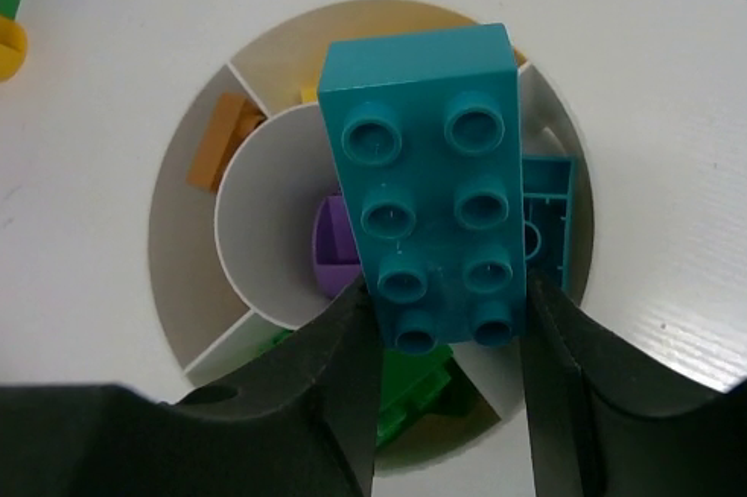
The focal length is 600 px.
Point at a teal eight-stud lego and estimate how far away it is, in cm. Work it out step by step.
Pixel: (420, 111)
Endpoints: (346, 202), (521, 181)
Size in pixels = √((521 - 346)² + (202 - 181)²) = 176 px
Actual size ≈ 3.1 cm
Depth = focal length · actual size / size in pixels = 600 · 3.1 / 176 = 10.6 cm
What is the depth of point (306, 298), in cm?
17.7
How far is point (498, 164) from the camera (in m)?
0.103
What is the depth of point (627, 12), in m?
0.271
